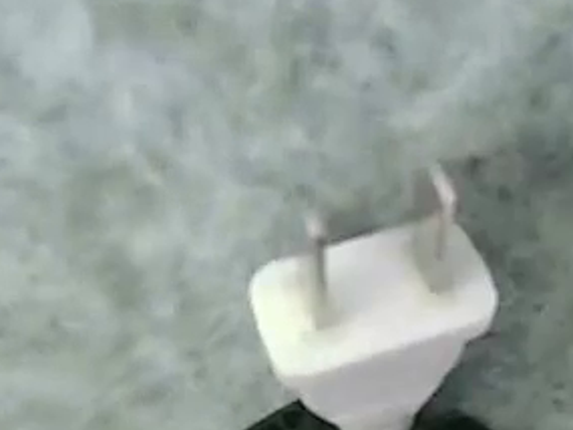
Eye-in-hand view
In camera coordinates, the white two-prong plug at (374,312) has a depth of 9.1 centimeters.
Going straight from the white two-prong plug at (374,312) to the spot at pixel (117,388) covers 4.5 centimeters.
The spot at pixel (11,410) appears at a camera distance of 12.8 centimeters.
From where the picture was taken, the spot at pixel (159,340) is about 11.5 centimeters away.
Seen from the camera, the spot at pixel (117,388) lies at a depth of 12.1 centimeters.
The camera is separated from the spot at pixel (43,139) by 10.2 centimeters.
